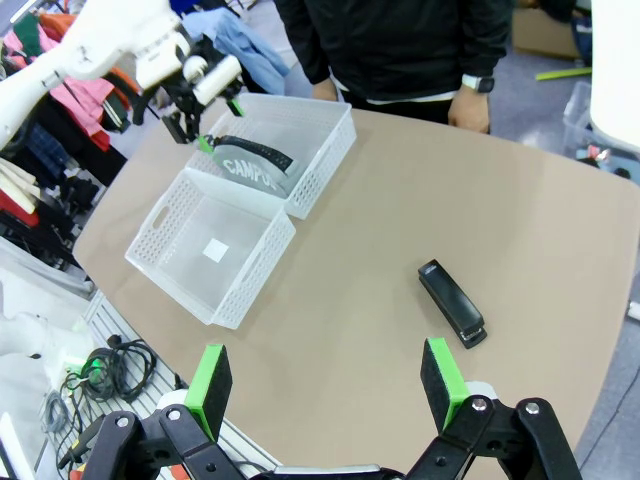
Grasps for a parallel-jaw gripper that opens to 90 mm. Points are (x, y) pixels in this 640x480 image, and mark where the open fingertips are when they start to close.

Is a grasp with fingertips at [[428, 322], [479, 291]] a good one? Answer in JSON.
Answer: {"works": true}

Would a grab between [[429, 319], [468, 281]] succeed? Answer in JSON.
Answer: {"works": true}

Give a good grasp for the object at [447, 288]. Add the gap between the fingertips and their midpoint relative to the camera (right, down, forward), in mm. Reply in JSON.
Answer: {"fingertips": [[432, 313], [467, 289]], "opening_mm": 54, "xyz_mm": [161, 67, 432]}

